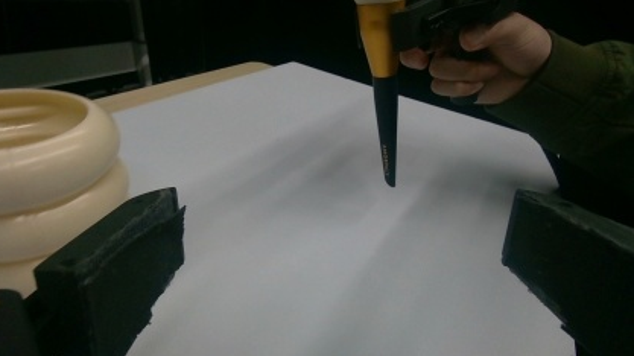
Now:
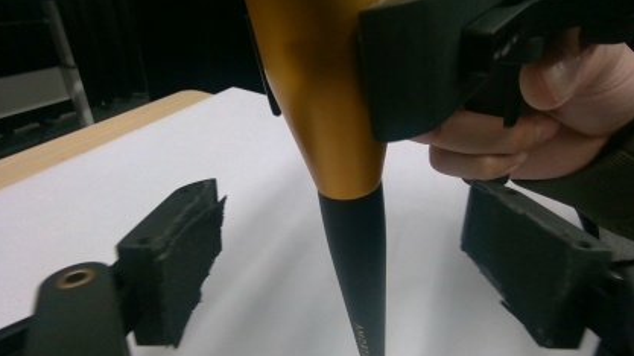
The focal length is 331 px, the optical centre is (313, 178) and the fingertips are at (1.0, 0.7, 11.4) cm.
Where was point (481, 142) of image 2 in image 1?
[454, 73]
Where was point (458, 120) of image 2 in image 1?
[443, 62]
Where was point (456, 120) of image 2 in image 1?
[442, 62]
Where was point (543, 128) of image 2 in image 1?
[490, 68]
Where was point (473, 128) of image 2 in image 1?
[450, 66]
